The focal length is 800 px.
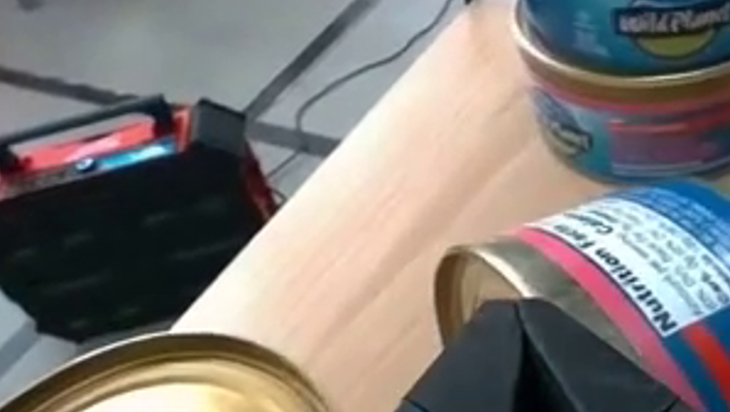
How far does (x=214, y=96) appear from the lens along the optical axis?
7.613ft

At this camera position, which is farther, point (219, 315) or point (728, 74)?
point (219, 315)

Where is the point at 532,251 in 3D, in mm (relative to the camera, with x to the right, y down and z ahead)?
(25, 7, 118)

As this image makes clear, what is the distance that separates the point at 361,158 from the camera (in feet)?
0.929

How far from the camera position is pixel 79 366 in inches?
6.03

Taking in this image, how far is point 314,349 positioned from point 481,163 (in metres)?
0.085

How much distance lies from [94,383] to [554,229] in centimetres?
8.8

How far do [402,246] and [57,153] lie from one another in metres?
1.412

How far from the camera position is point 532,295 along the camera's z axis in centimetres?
11.3

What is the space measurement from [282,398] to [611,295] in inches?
2.30

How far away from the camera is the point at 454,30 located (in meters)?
0.326

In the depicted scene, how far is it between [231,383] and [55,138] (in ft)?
5.119

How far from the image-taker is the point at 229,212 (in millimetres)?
1535

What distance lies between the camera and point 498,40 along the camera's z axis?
1.027ft

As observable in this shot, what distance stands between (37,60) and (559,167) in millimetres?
2808

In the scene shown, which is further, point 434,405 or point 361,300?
point 361,300

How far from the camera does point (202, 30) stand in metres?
2.644

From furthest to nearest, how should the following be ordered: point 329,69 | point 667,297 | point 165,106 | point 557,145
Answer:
point 329,69
point 165,106
point 557,145
point 667,297

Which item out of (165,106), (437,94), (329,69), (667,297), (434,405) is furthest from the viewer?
(329,69)

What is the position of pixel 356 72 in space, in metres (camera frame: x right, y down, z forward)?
(-0.018, -0.372, 2.228)

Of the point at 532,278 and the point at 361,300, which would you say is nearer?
the point at 532,278

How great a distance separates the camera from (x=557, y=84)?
0.748 ft

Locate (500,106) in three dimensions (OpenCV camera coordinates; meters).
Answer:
(0.049, -0.036, 0.283)
